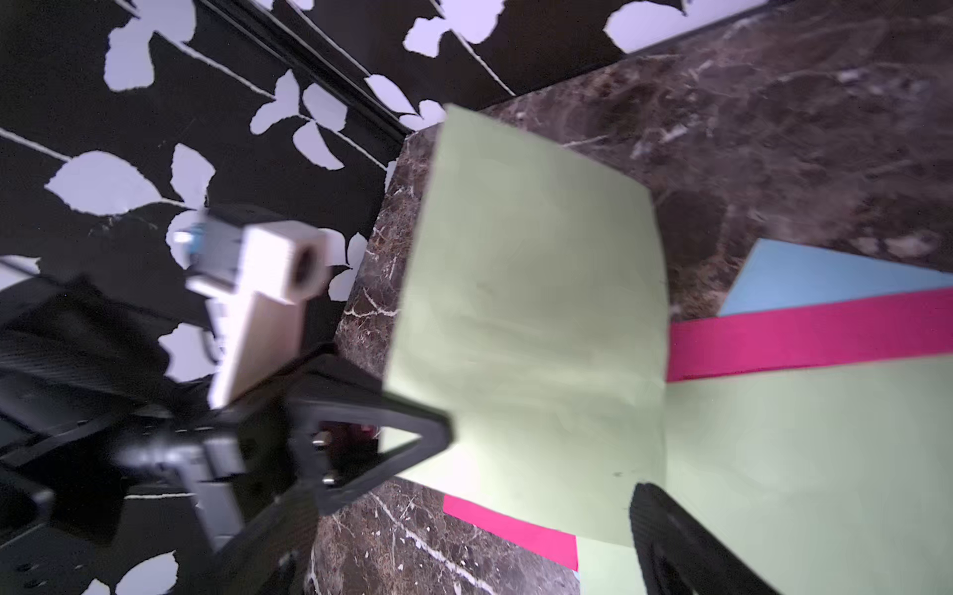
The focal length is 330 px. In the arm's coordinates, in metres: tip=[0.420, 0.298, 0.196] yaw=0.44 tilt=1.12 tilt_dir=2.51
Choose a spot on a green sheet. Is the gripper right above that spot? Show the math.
Green sheet: pixel (537, 459)
Going straight down, the gripper lands at: (620, 491)
Offset right in the image ≈ -0.025 m
Offset up in the image ≈ 0.013 m
Image right, in the arm's axes = (cos(yaw), sin(yaw)) = (cos(0.44), sin(0.44)) = (0.905, 0.426)
Image up, in the arm's axes = (-sin(yaw), cos(yaw)) = (-0.426, 0.905)
Move = offset right × image right + offset up × image up = -0.025 × (0.905, 0.426) + 0.013 × (-0.426, 0.905) = (-0.028, 0.001) m
Target = tip + move = (0.420, 0.298) + (-0.028, 0.001) = (0.392, 0.299) m
Distance to move = √((-0.028)² + 0.001²) = 0.028 m
Lined up (within 0.02 m)? 0.028 ≥ 0.02, so no
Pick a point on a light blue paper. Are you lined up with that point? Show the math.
Light blue paper: pixel (792, 275)
Going straight down, the gripper lands at: (620, 491)
Offset right in the image ≈ 0.090 m
Offset up in the image ≈ 0.108 m
Image right, in the arm's axes = (cos(yaw), sin(yaw)) = (cos(0.44), sin(0.44)) = (0.905, 0.426)
Image up, in the arm's axes = (-sin(yaw), cos(yaw)) = (-0.426, 0.905)
Move = offset right × image right + offset up × image up = 0.090 × (0.905, 0.426) + 0.108 × (-0.426, 0.905) = (0.035, 0.136) m
Target = tip + move = (0.420, 0.298) + (0.035, 0.136) = (0.455, 0.434) m
Distance to move = √(0.035² + 0.136²) = 0.140 m
Lined up (within 0.02 m)? 0.140 ≥ 0.02, so no
